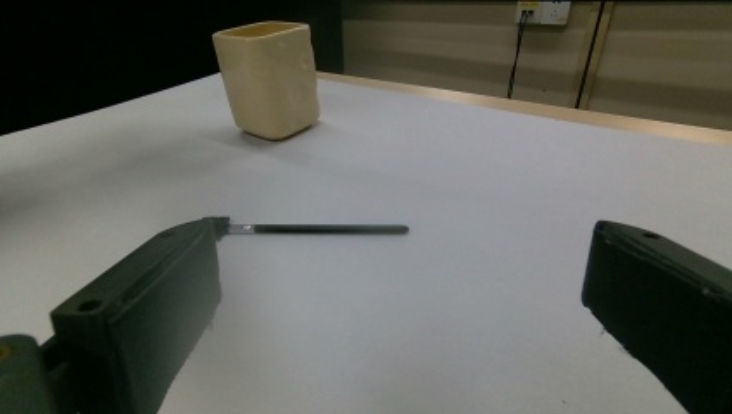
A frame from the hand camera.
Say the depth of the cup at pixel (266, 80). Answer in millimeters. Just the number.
376

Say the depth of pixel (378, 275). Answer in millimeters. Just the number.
238

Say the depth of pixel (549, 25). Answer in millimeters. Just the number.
1285

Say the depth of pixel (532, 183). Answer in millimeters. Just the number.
313

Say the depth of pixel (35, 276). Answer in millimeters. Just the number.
258

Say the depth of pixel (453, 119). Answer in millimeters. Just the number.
434

